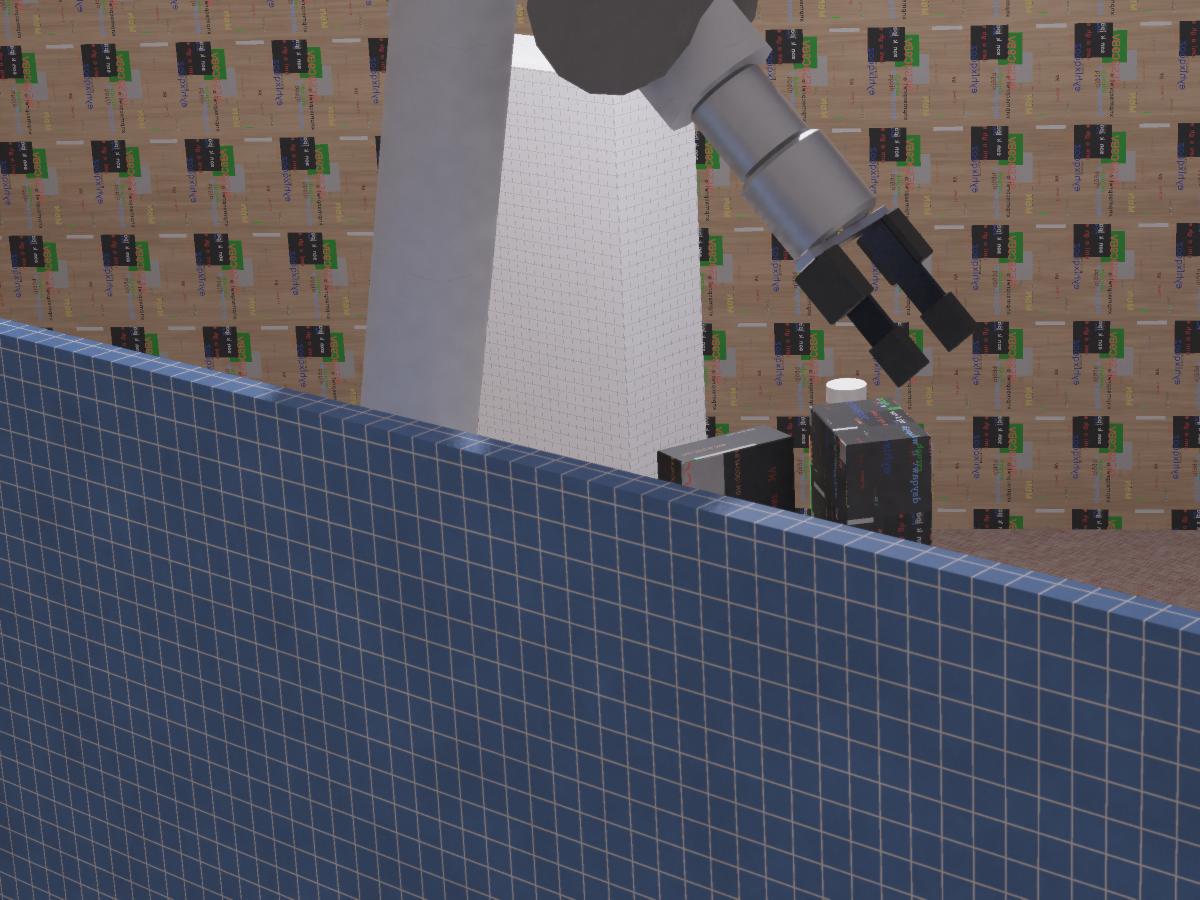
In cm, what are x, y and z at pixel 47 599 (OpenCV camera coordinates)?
(-31.0, 8.4, 162.4)

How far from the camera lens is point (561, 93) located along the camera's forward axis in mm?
3074

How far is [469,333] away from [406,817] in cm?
40.4

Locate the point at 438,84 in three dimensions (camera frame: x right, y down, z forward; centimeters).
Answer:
(-9.5, -21.5, 169.6)

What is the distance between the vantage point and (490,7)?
66.36 inches

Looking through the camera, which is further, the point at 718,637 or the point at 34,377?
the point at 34,377

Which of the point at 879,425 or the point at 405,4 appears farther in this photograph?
the point at 879,425

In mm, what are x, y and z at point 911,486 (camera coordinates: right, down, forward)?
(213, 25, 1976)

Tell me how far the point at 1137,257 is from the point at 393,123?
2820 millimetres

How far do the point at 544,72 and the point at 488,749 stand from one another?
1.77 metres

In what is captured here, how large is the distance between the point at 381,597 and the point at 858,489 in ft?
2.02

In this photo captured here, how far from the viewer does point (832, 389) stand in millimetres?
2160

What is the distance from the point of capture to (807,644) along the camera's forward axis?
4.071ft

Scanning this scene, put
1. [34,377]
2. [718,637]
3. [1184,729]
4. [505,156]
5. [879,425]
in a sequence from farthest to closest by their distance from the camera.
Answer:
[505,156] → [879,425] → [34,377] → [718,637] → [1184,729]

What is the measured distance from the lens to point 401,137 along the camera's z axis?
1718 millimetres

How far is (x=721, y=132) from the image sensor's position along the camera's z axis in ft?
5.35

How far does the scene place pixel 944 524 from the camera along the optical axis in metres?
4.56

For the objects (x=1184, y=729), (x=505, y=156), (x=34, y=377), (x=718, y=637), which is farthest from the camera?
(x=505, y=156)

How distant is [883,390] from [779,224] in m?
2.90

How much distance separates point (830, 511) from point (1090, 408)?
8.279ft

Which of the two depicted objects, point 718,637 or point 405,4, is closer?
point 718,637

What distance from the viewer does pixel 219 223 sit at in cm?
457.0

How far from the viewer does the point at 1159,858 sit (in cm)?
114.4
